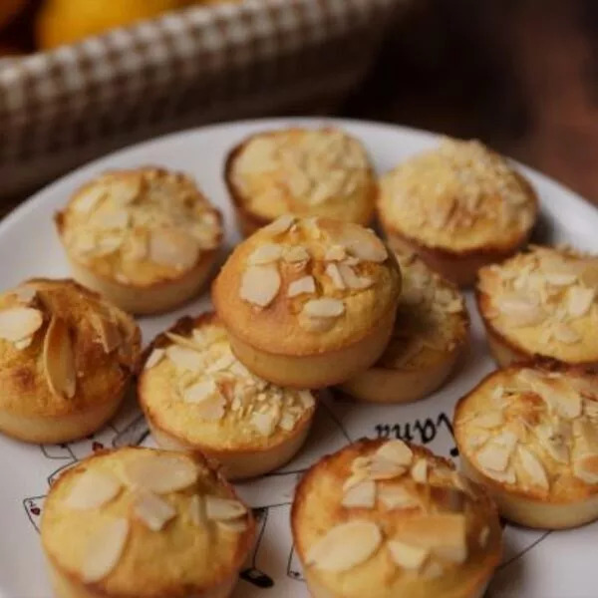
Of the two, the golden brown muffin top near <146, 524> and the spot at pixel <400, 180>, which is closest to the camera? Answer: the golden brown muffin top near <146, 524>
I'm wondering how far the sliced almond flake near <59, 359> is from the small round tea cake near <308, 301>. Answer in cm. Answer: ~6.8 cm
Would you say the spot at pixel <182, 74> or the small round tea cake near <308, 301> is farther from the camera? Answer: the spot at pixel <182, 74>
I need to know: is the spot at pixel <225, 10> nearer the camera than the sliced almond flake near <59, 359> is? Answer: no
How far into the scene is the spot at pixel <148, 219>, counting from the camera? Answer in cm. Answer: ~49.0 cm
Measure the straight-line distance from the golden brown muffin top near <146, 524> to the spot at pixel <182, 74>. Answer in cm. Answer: ~19.9 cm
